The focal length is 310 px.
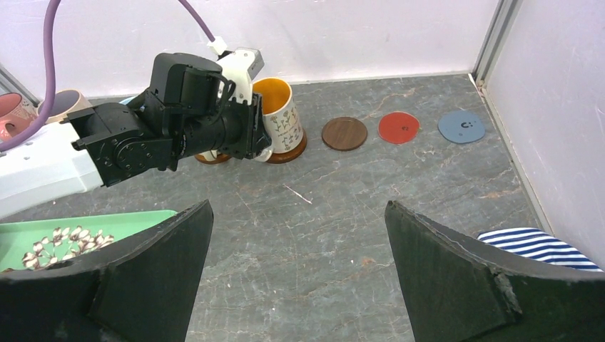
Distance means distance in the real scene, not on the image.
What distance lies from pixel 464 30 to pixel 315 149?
0.405 m

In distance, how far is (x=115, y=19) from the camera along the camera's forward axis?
0.669 m

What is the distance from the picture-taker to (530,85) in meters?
0.531

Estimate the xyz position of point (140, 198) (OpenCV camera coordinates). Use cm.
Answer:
(-31.0, 5.1, 59.2)

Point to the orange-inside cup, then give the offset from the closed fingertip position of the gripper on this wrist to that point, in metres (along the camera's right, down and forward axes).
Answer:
(282,114), offset (-0.029, -0.112, 0.359)

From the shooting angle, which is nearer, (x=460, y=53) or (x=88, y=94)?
(x=460, y=53)

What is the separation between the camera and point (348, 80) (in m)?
0.722

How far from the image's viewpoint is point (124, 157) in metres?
0.309

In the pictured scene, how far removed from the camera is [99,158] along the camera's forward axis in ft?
0.964

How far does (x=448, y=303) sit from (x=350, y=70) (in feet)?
2.322

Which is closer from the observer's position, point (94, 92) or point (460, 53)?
point (460, 53)

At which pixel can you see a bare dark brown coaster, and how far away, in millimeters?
(344,133), 617 millimeters

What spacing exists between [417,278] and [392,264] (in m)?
0.371

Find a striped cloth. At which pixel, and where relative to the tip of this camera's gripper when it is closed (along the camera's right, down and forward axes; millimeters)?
(535, 246), offset (331, 88, 280)

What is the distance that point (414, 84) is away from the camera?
686mm

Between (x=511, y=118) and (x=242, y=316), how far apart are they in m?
0.597

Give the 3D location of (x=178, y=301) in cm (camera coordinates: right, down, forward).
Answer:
(-4.3, 4.6, 10.8)

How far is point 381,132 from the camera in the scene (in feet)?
2.004

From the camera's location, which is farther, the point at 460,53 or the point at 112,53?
the point at 112,53

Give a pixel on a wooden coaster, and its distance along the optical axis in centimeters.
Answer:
[289, 153], 59.2 centimeters

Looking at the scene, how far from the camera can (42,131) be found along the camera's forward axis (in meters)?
0.292
